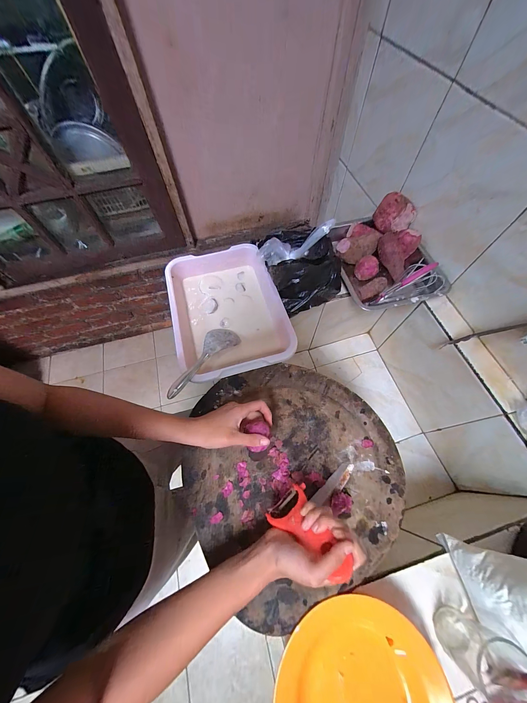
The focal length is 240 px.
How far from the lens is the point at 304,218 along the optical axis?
1186mm

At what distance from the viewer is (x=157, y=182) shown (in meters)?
0.848

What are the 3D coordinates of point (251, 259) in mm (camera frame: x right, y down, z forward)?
(-32, -238, 621)

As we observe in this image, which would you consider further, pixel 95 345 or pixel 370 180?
pixel 95 345

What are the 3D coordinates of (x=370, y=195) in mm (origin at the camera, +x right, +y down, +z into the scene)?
(351, -508, 789)

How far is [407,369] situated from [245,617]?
0.689m

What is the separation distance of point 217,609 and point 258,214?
4.129 ft

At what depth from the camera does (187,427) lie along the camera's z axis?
336 mm

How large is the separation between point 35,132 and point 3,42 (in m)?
1.395

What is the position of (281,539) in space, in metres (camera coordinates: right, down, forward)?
(0.022, 0.228, 0.292)

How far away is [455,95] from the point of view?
1.631 feet

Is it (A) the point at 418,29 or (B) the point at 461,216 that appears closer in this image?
(B) the point at 461,216

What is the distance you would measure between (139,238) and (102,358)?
743 mm

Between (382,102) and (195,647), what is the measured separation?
115.3 centimetres

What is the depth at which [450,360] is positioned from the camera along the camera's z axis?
23.35 inches

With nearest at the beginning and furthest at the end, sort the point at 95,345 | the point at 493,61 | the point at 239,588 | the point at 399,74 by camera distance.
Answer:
1. the point at 239,588
2. the point at 493,61
3. the point at 399,74
4. the point at 95,345

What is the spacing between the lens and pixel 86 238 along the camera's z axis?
954 mm

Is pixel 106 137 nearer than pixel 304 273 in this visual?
No

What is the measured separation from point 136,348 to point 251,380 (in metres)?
1.152

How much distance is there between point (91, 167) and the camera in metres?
0.774

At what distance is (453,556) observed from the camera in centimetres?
37.9

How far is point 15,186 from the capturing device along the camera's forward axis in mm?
733

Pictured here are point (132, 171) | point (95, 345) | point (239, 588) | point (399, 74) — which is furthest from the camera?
point (95, 345)
